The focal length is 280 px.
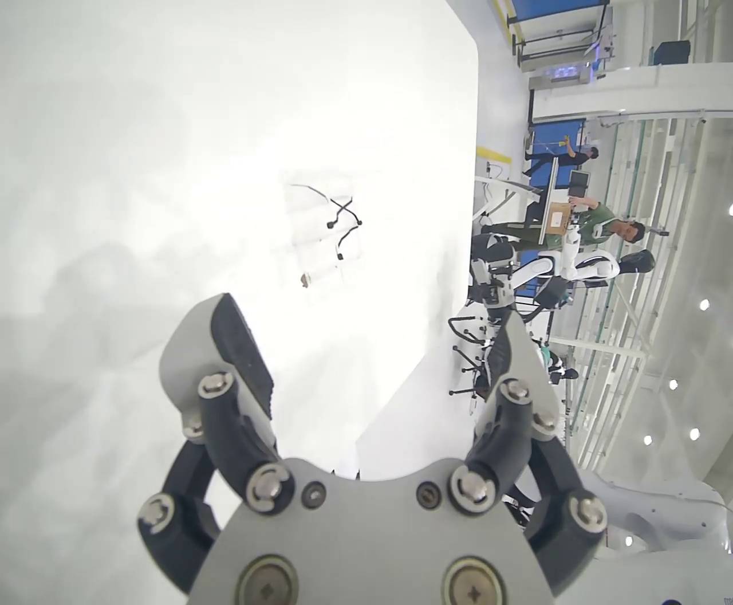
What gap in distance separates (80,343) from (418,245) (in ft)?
1.322

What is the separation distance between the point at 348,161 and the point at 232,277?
16.8 centimetres

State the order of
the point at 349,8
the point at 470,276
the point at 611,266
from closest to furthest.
the point at 349,8
the point at 470,276
the point at 611,266

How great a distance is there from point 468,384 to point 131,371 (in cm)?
374.5

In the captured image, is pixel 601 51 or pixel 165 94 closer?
pixel 165 94

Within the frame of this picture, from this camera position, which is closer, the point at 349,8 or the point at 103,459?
the point at 103,459

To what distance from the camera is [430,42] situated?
14.64 inches

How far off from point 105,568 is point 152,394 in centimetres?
10.5

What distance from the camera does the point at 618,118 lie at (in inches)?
146.10

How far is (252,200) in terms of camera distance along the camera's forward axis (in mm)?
193

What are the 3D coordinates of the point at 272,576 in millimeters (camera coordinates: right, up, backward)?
(-18, -49, -45)

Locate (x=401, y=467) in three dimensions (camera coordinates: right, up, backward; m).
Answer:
(0.229, -1.337, -2.178)

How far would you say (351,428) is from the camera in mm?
355

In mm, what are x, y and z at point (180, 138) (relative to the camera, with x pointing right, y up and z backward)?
(-109, 92, -148)

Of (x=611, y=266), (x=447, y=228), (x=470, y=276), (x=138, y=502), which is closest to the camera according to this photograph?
(x=138, y=502)

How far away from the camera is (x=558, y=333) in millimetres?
5394

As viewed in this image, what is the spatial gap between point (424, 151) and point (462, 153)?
7.54 inches

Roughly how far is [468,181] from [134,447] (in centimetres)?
68.2

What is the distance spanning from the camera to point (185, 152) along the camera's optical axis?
0.152m

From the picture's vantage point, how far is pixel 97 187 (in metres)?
0.122

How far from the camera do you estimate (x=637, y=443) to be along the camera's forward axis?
4.437m

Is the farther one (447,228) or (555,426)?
(447,228)

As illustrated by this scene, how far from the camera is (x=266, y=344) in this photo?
22.3 centimetres
